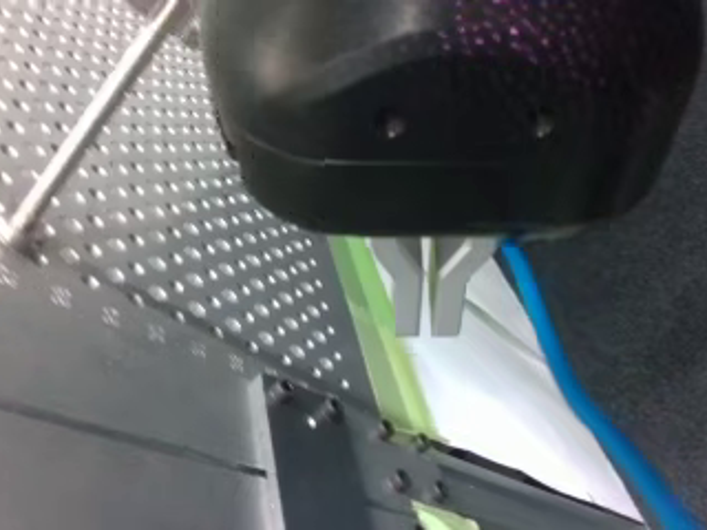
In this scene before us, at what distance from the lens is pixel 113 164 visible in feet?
1.14

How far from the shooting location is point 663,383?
0.62 meters

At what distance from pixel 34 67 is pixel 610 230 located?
2.008 feet

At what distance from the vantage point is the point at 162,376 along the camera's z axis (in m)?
0.27

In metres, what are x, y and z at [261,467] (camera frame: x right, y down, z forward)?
(-0.037, 0.082, 0.271)

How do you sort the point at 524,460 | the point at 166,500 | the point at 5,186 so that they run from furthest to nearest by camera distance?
the point at 524,460, the point at 5,186, the point at 166,500

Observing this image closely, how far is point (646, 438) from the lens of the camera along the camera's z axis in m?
0.60

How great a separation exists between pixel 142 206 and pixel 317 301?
0.11 meters

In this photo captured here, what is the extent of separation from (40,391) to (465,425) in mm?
273

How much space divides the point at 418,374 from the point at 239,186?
0.542 feet

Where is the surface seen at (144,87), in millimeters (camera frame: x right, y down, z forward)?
(-131, -111, 431)

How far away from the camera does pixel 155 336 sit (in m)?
0.28

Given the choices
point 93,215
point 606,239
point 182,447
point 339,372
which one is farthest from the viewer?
point 606,239

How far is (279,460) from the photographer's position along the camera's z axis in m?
0.28

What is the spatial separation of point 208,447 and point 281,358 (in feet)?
0.26

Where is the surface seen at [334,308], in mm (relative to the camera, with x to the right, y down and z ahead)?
(-11, 26, 408)

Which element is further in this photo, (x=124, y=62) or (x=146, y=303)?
(x=146, y=303)

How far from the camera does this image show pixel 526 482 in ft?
1.47

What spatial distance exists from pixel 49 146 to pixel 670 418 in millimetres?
548

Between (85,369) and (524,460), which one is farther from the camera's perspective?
(524,460)

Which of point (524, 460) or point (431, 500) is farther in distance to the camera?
point (524, 460)

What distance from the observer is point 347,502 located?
28.9 cm

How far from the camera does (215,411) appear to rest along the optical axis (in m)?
0.27
